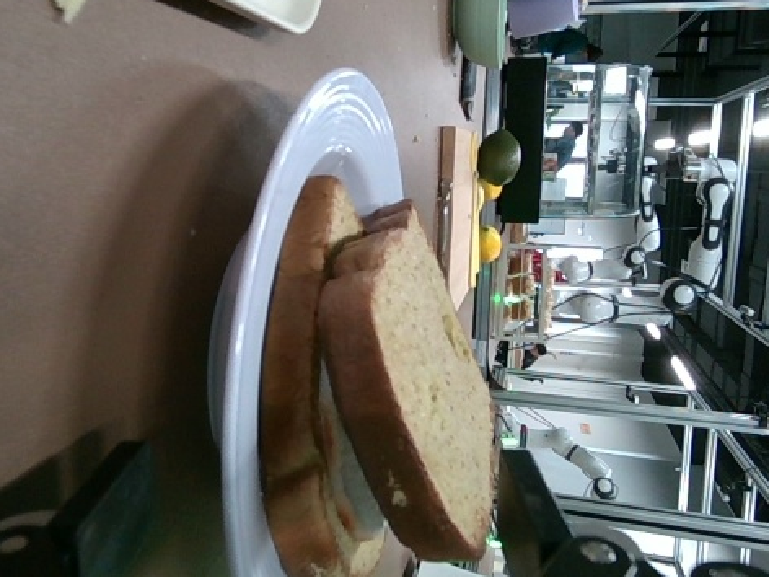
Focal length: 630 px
the plate at (338, 136) target offset from the jaw tips ... Right 0.1 cm; up 9.6 cm; forward 8.3 cm.
side offset from the gripper to the bread at (411, 393) ... Right 2.5 cm.
EE-frame vertical error the bread at (411, 393) ... Up 1.3 cm.
fingertip plane to the bread at (411, 393) ... 3.4 cm.
